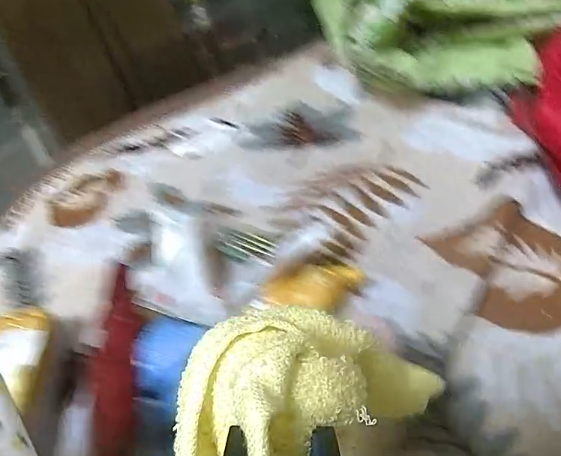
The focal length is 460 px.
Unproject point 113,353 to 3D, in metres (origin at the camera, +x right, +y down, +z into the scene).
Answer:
(-0.108, 0.078, 0.276)

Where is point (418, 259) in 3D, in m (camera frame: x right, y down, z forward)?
(0.106, 0.022, 0.344)

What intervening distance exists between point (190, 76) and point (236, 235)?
2.830ft

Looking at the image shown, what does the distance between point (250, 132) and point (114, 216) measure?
20.2 centimetres

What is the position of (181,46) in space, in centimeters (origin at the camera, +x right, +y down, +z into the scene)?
(-24.2, -46.2, 107.8)

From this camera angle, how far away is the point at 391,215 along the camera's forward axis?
391mm

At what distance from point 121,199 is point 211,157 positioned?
0.121 metres

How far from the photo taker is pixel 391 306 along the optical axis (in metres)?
0.315

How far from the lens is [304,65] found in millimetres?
695

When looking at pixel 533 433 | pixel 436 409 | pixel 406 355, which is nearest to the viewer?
pixel 533 433

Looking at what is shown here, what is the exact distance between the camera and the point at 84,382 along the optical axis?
0.332 meters

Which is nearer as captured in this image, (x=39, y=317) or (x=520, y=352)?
(x=520, y=352)

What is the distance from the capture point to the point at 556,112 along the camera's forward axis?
0.326 meters

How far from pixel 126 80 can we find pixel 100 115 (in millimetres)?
114

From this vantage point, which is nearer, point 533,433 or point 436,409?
point 533,433

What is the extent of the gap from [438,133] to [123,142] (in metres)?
0.471

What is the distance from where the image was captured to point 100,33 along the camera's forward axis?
100.0 centimetres

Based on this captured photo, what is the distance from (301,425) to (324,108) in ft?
1.699

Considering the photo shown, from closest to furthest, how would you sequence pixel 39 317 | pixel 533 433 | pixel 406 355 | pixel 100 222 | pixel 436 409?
pixel 533 433 → pixel 436 409 → pixel 406 355 → pixel 39 317 → pixel 100 222

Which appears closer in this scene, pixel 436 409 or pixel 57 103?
pixel 436 409

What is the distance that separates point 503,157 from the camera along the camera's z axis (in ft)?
1.318

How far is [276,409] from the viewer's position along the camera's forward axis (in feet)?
0.354

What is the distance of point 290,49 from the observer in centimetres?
113.6
